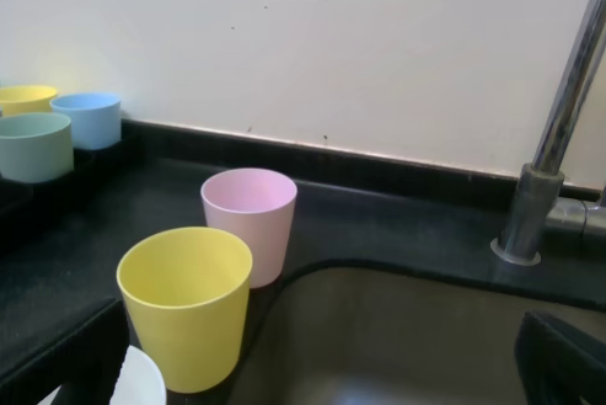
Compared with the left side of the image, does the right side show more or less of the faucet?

more

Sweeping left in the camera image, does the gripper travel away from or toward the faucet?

away from

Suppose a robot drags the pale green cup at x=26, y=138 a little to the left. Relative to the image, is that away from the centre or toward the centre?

away from the centre

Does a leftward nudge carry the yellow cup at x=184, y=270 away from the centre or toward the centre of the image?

away from the centre

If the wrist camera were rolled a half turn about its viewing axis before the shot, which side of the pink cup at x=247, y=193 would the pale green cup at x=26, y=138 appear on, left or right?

right

